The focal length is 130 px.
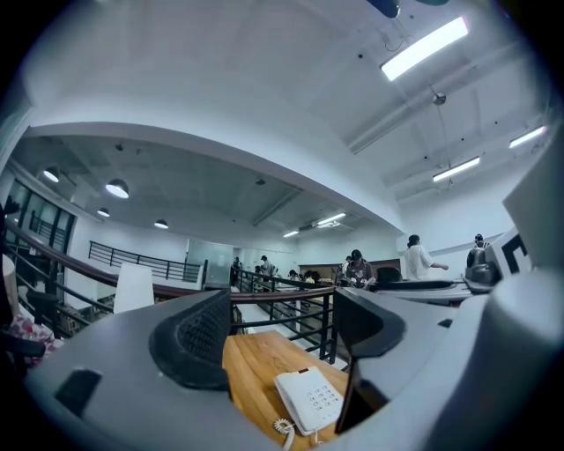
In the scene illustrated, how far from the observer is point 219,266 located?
572.5 centimetres

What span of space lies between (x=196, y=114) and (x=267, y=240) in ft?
19.507

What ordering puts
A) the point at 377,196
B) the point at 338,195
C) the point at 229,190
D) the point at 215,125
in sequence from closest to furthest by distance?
the point at 215,125 < the point at 338,195 < the point at 377,196 < the point at 229,190

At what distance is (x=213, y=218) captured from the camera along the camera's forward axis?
5477 mm

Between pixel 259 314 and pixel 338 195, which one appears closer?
pixel 338 195

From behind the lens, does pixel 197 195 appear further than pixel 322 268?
No

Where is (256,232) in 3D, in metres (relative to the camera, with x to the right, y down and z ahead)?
(-1.300, 0.353, 6.387)

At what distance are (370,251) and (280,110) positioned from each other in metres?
4.795

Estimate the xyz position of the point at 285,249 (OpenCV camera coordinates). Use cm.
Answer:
(16.9, 130.8, 690.6)

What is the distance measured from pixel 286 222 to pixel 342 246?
260.7 cm

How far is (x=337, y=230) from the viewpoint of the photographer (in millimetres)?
5439

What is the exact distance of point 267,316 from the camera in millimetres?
2450

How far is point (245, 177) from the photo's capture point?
3338mm

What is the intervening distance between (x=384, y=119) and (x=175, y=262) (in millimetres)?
7651

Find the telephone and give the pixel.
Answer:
[307,399]

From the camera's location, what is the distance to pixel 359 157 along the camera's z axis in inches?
96.59

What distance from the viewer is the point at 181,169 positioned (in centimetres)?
292.6

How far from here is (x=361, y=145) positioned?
2.079 m
